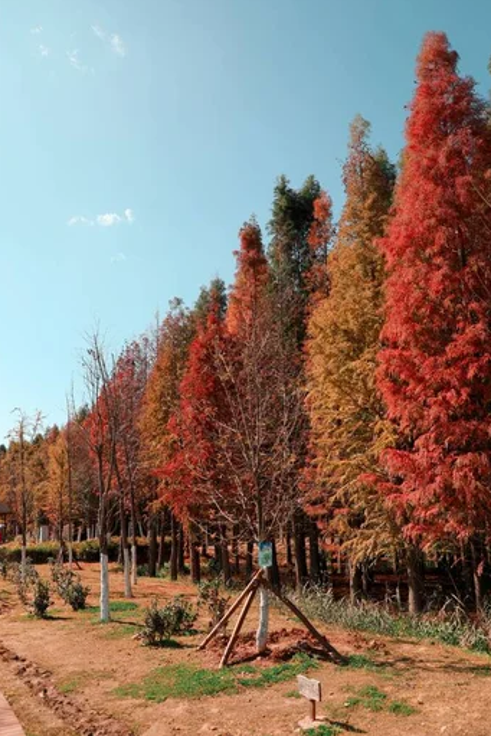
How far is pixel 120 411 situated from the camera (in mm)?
21904

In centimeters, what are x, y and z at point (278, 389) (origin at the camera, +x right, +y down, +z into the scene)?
(83, 54, 1524)

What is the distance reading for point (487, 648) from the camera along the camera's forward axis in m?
11.3

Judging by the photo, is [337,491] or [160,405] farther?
[160,405]

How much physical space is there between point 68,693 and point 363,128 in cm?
1808

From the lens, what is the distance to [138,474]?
27988 millimetres

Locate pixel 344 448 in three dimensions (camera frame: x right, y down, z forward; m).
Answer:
(2.78, 2.26, 17.00)

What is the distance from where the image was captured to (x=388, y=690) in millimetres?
8049

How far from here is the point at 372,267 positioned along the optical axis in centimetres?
1785

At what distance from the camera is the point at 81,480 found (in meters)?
41.8

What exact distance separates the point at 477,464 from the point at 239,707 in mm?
6243

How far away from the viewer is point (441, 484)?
11.6 m

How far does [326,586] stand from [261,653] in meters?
12.9

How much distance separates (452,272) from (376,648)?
7458mm

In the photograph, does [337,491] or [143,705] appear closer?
[143,705]

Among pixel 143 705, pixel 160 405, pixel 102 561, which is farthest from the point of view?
pixel 160 405

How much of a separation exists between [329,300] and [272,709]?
1266 cm

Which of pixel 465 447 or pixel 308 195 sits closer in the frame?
pixel 465 447

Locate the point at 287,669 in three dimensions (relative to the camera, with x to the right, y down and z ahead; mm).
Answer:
(640, 4614, 9238)

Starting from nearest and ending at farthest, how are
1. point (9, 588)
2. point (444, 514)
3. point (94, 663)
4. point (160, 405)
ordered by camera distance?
point (94, 663) → point (444, 514) → point (9, 588) → point (160, 405)

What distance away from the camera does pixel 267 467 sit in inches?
685

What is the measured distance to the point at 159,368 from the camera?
1166 inches

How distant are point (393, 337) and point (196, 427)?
10407mm
